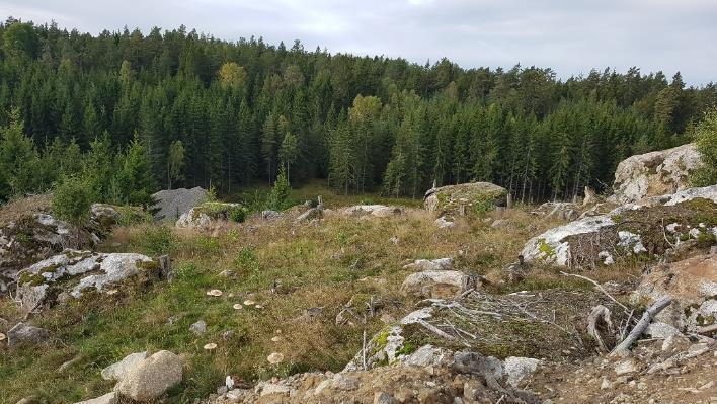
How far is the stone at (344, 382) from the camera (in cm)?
663.7
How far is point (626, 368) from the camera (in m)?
6.871
